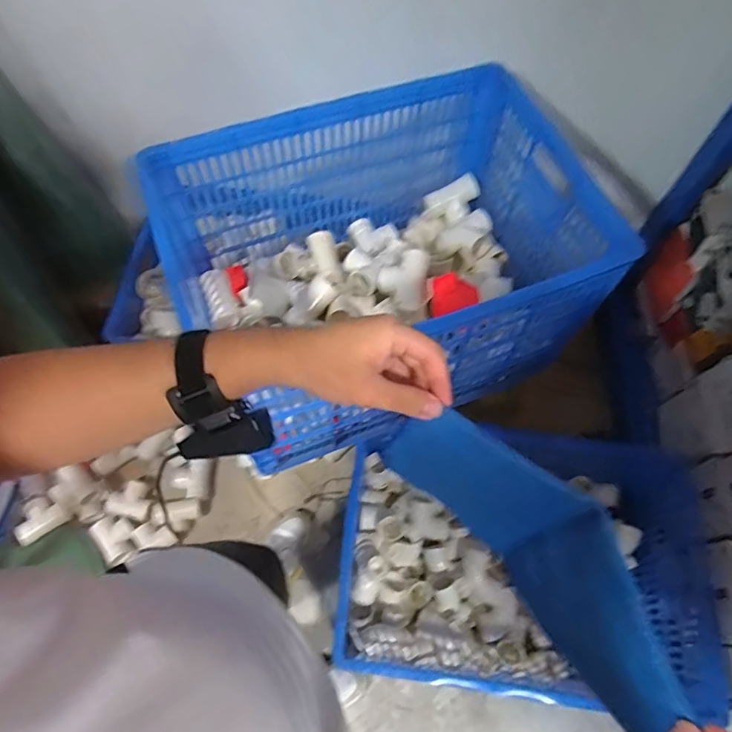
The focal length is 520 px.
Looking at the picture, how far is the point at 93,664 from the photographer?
0.261 meters

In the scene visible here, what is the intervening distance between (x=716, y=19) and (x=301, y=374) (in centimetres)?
111.9

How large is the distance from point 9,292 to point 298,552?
0.975 m

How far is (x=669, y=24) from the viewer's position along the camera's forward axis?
3.266ft

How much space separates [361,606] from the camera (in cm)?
108.2

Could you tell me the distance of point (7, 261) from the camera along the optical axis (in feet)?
4.209

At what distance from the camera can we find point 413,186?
113.6cm

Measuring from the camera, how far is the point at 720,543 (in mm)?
1009

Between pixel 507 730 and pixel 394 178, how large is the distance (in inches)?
47.62

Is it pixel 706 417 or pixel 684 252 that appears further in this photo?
pixel 684 252

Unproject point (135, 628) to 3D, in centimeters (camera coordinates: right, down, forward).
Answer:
(-13.2, 15.0, 30.0)

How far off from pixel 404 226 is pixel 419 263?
0.784ft

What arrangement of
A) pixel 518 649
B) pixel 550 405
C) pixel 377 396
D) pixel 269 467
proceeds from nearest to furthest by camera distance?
pixel 377 396 < pixel 269 467 < pixel 518 649 < pixel 550 405

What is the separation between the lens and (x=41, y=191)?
1.208 meters

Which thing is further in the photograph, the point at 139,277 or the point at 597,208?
the point at 139,277

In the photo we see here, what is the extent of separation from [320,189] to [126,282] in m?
0.572

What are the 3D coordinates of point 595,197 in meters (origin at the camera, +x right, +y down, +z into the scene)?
(0.373, -0.275, 0.852)

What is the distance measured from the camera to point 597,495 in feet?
4.016

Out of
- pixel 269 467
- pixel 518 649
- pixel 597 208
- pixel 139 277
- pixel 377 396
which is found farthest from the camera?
pixel 139 277

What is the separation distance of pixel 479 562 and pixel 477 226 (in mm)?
721

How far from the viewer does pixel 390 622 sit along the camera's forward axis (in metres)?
1.045

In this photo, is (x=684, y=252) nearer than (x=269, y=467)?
No

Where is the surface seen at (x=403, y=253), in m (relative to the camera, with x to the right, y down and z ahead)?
(0.072, -0.217, 1.008)
